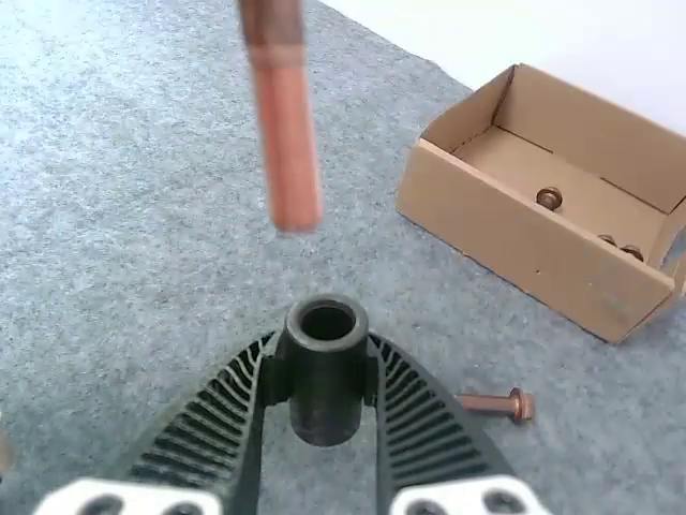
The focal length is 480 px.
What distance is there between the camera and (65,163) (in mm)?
361

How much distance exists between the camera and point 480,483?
0.076 m

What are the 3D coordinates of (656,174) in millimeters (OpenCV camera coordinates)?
(266, -73, 425)

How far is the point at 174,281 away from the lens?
1.015 feet

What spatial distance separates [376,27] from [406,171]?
323 millimetres

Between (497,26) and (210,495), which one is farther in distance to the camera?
(497,26)

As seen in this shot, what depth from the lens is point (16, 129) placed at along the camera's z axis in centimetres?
37.7

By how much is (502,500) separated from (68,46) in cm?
54.2

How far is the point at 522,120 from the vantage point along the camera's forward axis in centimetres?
47.3

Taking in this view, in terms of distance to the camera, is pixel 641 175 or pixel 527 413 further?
pixel 641 175

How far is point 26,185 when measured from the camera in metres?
0.342

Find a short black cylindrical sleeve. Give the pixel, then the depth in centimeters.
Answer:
(325, 387), 11.7 centimeters

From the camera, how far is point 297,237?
348 millimetres

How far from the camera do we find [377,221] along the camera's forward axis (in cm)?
37.4

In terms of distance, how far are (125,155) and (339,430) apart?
32.7cm

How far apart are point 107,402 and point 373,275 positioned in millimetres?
178

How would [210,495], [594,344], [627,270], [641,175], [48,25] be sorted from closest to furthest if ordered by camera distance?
[210,495] < [627,270] < [594,344] < [641,175] < [48,25]

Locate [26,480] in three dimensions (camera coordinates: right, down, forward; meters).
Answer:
(-0.154, 0.104, 0.225)
